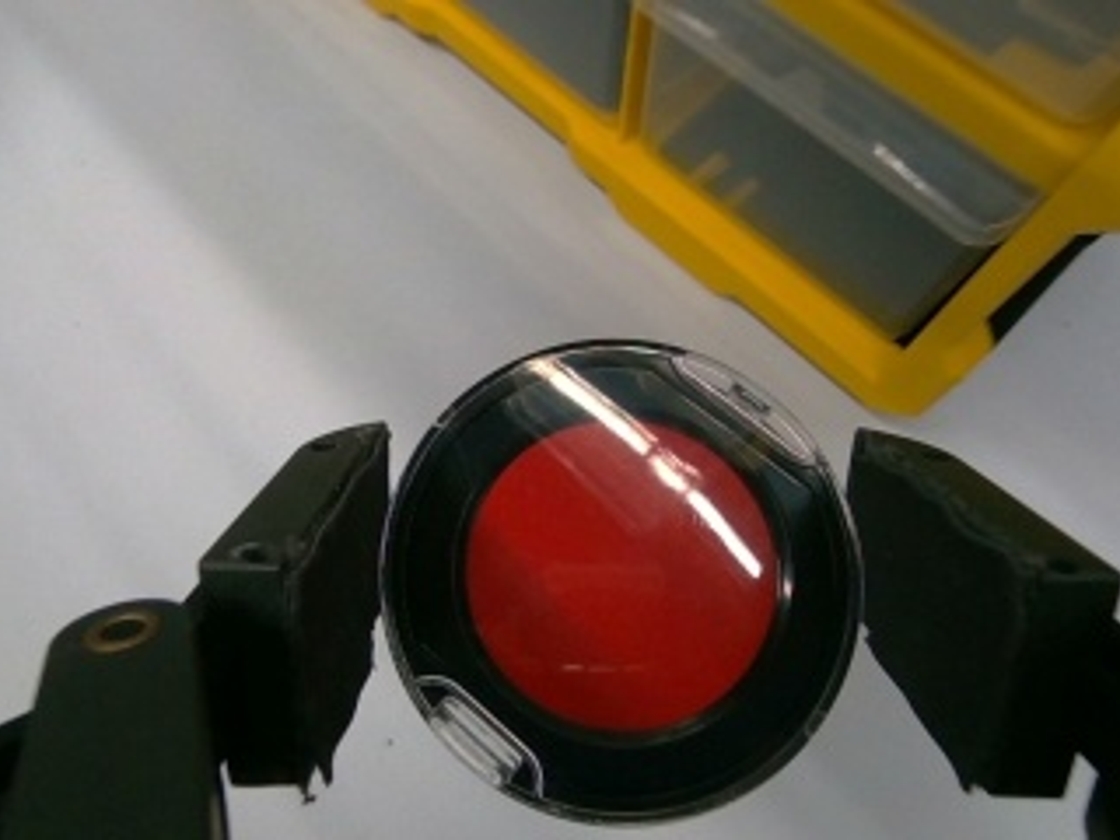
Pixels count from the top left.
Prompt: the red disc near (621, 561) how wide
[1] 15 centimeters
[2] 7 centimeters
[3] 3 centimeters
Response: 3

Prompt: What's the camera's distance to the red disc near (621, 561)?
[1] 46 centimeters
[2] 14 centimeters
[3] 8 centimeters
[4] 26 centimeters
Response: 3

